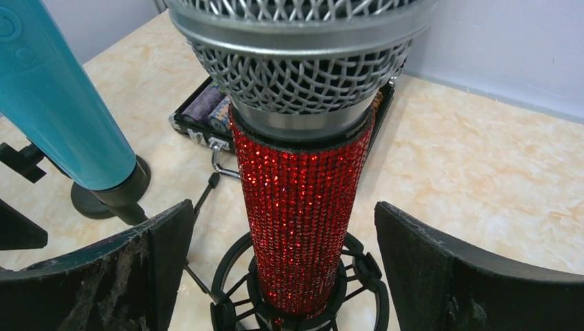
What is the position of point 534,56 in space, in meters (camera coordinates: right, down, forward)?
(0.357, -0.164, 0.433)

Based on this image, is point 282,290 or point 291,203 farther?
point 282,290

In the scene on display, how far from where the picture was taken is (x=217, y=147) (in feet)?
1.38

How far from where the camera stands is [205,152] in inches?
18.10

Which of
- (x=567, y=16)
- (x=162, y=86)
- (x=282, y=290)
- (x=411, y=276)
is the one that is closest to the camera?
(x=411, y=276)

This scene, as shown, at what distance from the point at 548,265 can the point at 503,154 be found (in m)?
0.15

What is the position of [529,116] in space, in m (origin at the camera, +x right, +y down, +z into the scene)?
(0.360, -0.077, 0.446)

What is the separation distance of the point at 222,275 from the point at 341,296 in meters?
0.07

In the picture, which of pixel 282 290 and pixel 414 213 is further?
pixel 414 213

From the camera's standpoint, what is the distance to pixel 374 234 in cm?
36.0

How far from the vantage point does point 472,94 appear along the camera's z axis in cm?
48.3

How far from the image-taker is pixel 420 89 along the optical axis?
0.50m

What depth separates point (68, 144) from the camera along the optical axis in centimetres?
12.6

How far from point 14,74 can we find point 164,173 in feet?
1.19

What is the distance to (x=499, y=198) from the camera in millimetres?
373

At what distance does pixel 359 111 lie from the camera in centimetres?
6.7

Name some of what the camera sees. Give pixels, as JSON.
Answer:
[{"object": "black ring holder", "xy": [367, 270]}]

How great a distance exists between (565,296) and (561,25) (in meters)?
0.51
